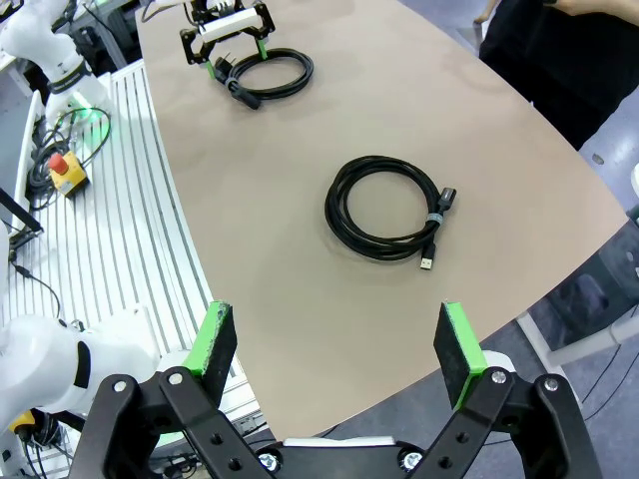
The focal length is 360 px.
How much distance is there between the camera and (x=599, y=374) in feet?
3.527

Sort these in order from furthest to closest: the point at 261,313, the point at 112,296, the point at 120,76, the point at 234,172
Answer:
the point at 120,76, the point at 112,296, the point at 234,172, the point at 261,313

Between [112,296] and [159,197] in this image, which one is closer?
[112,296]

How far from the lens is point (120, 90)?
0.875m

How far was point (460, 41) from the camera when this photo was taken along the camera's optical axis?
2064 mm

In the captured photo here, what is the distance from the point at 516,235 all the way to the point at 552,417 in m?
0.408

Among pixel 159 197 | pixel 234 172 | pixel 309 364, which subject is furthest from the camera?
pixel 159 197

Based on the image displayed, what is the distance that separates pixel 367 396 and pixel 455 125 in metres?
0.415

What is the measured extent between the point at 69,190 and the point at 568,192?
0.985m

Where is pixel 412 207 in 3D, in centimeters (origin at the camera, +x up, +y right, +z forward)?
(5.2, 11.9, 45.6)

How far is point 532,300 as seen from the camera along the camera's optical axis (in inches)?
15.27

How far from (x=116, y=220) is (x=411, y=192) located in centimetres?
58.1

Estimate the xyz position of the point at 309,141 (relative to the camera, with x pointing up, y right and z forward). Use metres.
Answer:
(0.157, -0.018, 0.517)

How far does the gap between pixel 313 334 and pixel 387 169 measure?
0.799 ft

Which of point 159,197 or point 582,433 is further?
point 159,197

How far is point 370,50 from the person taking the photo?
2.006 ft

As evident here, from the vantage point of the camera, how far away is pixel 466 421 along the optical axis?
0.076 meters

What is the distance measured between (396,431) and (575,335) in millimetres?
791

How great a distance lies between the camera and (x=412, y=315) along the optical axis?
39.4cm

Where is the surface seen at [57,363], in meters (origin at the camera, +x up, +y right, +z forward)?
(-0.128, -0.291, 0.308)

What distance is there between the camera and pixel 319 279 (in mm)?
421

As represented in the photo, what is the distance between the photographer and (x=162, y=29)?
738 mm

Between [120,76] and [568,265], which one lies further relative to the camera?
[120,76]
